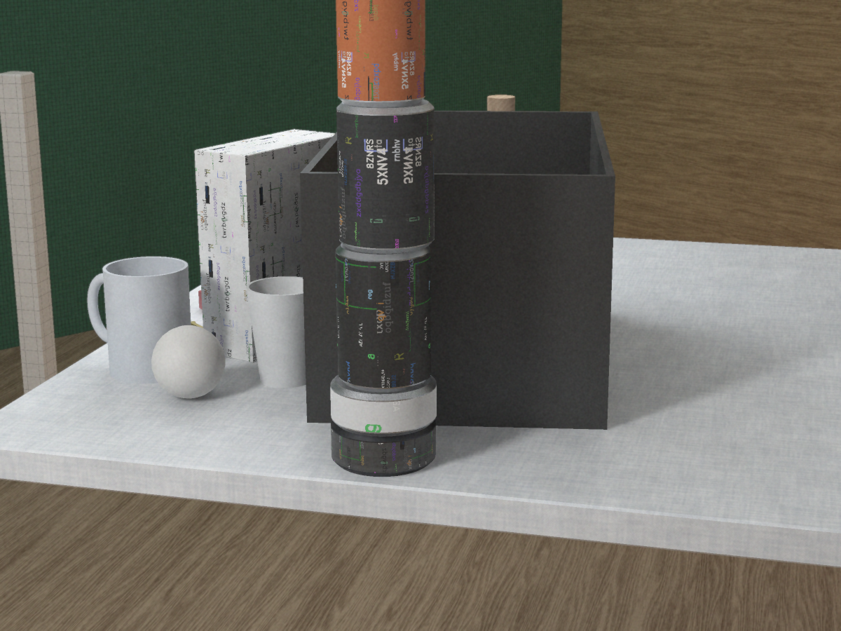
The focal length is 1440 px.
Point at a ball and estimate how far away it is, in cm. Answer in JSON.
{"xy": [188, 362], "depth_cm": 128.3}
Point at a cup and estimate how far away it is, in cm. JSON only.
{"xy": [278, 329], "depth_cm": 132.4}
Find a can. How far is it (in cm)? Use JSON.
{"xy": [383, 409], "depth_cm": 111.4}
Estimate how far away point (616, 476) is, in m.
1.136
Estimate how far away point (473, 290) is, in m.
1.213
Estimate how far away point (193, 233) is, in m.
4.501
